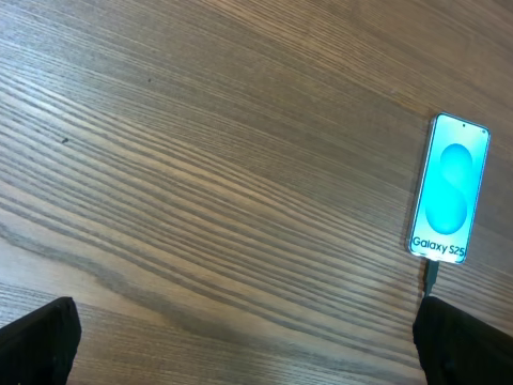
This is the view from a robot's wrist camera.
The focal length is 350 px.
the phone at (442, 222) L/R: right
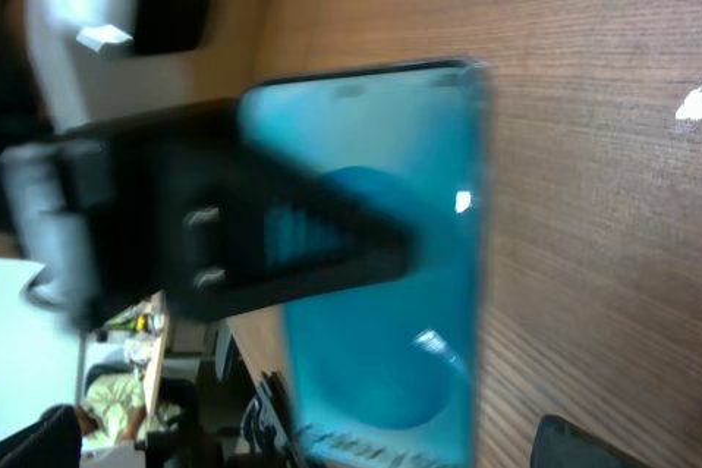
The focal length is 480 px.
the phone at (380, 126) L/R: right
